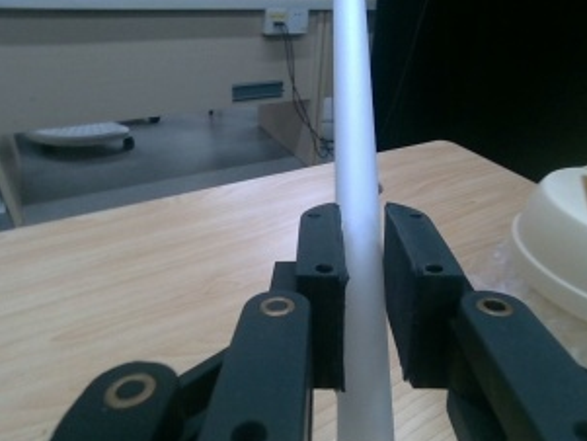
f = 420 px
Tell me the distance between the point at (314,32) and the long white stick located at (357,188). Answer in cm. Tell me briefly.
Best guess: 163.6 cm.
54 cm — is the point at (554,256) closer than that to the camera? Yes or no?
yes
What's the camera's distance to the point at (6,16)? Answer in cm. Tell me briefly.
Roughly 116.8 cm.
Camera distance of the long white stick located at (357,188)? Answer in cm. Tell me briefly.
Its depth is about 11.3 cm.
